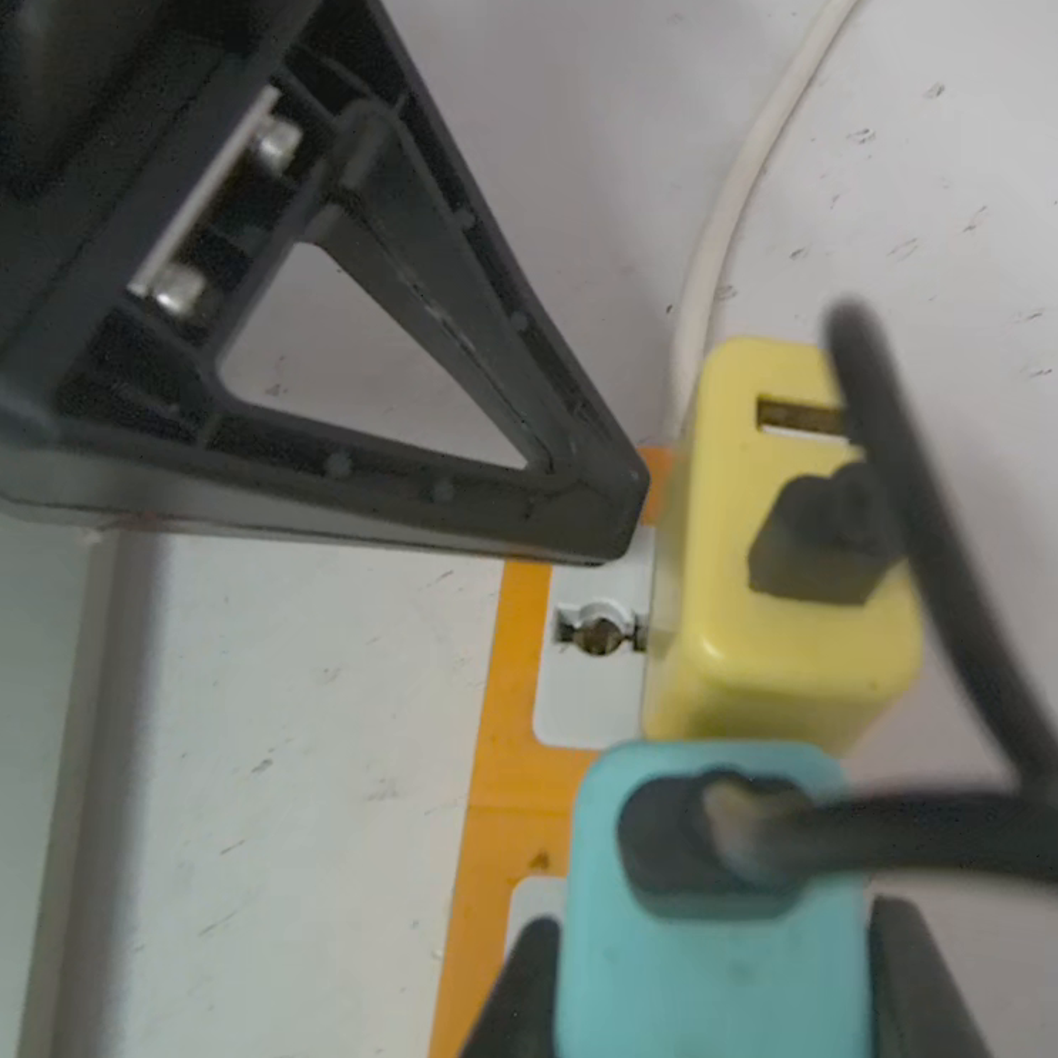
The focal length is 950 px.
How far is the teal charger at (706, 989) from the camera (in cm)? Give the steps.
Physical size: about 2.5 cm
Opposite edges: (556, 989), (870, 989)
Apparent size = 870 - 556 = 314 px
Distance = focal length * physical size / apparent size = 950 * 2.5 / 314 = 7.6 cm
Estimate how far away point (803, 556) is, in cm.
9.4
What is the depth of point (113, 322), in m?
0.10
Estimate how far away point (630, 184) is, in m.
0.24
